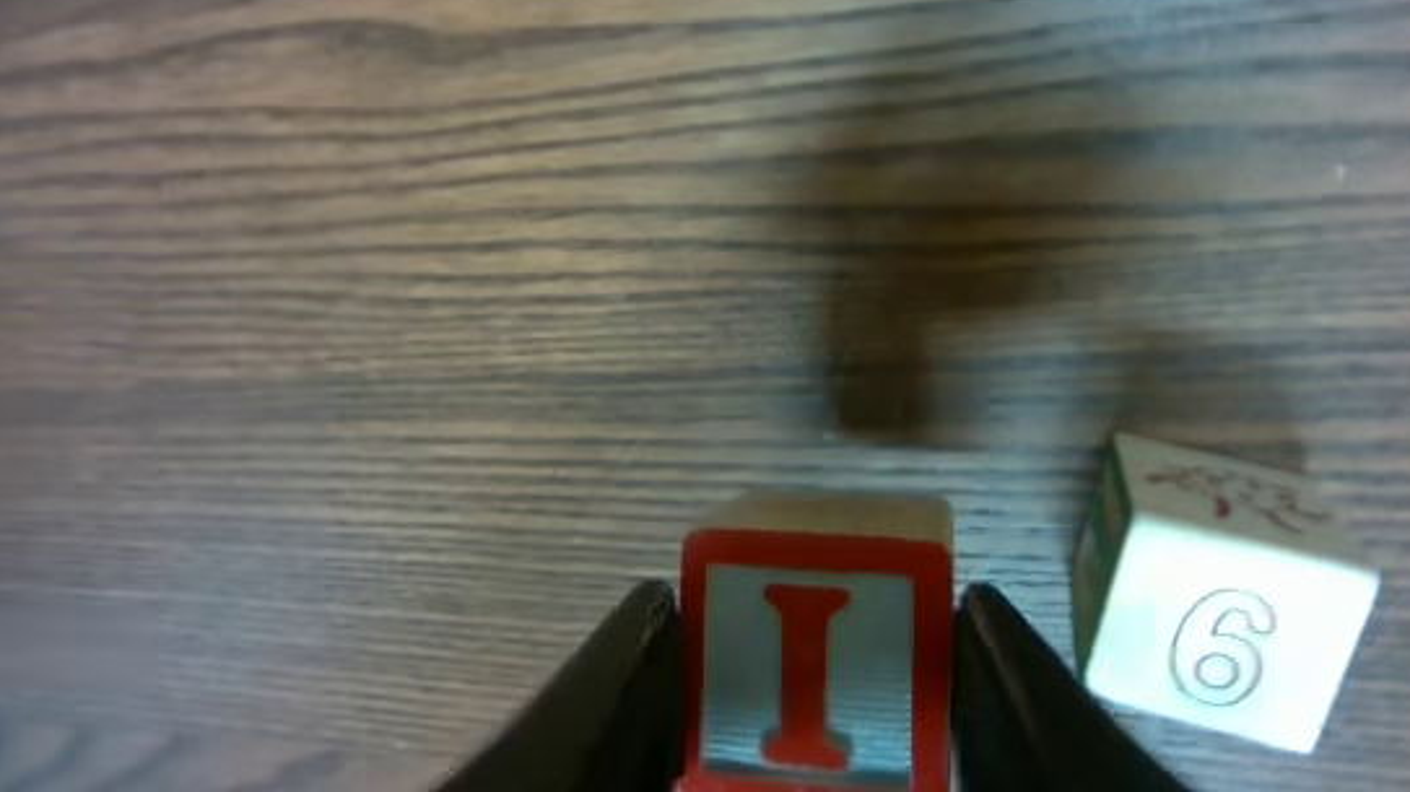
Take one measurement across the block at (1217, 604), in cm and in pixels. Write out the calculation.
Actual size ≈ 3.8 cm
Opposite edges: (1186, 719), (1255, 469)
Size in the image = √((1255 - 1186)² + (719 - 469)²) = 259 px
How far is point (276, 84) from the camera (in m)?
0.157
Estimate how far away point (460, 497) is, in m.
0.170
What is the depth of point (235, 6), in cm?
15.5
